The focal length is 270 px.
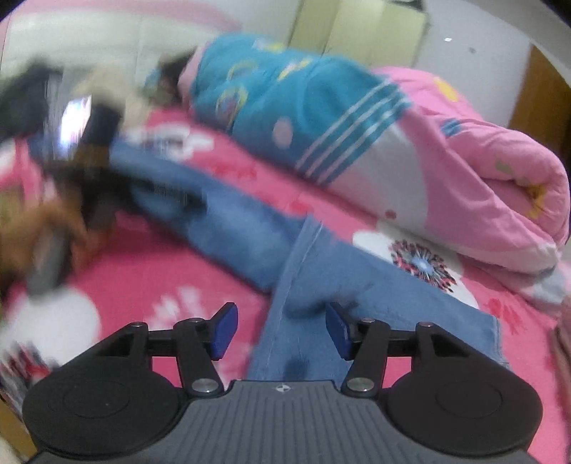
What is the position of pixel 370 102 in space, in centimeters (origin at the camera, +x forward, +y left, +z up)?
(39.5, -14.8, 24.8)

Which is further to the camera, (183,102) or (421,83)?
(183,102)

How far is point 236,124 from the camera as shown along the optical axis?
0.617 m

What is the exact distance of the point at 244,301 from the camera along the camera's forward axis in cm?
24.6

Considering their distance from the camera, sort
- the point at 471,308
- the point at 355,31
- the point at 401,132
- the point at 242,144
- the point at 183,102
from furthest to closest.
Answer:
the point at 355,31, the point at 183,102, the point at 242,144, the point at 401,132, the point at 471,308

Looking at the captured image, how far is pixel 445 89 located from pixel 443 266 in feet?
1.819

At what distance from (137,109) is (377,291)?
0.746 metres

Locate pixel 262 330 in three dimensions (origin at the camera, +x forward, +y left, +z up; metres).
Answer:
(0.217, 0.019, -0.071)

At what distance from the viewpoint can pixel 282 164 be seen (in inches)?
21.89

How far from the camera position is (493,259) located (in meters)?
0.391

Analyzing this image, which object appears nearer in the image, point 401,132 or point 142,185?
point 142,185

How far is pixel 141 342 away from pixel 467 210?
1.528ft

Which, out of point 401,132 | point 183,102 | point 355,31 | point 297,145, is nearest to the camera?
point 401,132

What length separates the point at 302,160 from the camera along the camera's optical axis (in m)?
0.505

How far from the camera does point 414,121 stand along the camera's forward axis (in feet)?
1.180

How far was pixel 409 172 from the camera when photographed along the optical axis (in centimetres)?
39.5

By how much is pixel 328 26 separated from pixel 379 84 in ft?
6.394

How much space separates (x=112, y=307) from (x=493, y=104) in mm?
2821

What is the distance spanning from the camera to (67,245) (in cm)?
19.0

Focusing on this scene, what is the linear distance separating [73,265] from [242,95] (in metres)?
0.583

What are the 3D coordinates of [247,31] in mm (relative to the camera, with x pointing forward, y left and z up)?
(1356, 255, 1447)

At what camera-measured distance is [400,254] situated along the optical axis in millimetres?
414

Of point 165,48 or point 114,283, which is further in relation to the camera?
point 165,48
